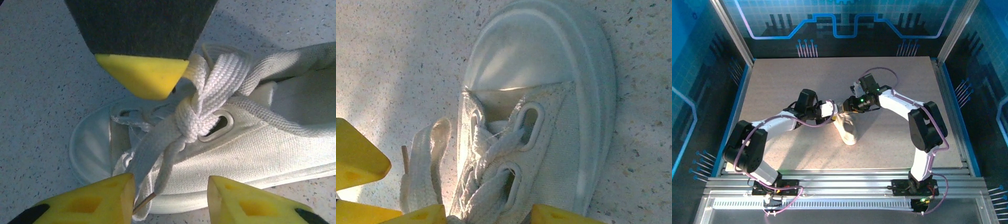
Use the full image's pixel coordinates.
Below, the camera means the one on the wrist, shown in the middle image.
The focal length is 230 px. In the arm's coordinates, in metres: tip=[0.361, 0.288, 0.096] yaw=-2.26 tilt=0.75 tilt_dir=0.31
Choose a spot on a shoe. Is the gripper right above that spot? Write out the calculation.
Shoe: at (543, 104)
Spot straight below the gripper: (513, 201)
Offset right in the picture ≈ 0.010 m
Offset up in the picture ≈ 0.045 m
Picture right, in the arm's axes = (cos(yaw), sin(yaw)) = (cos(-2.26), sin(-2.26)) = (-0.636, -0.772)
Picture up, in the arm's axes = (-sin(yaw), cos(yaw)) = (0.772, -0.636)
Move = offset right × picture right + offset up × picture up = 0.010 × (-0.636, -0.772) + 0.045 × (0.772, -0.636) = (0.028, -0.036) m
New position = tip + move = (0.361, 0.288) + (0.028, -0.036) = (0.389, 0.252) m
Length of the move = √(0.028² + (-0.036)²) = 0.046 m
Lined up (within 0.02 m)? 0.046 ≥ 0.02, so no
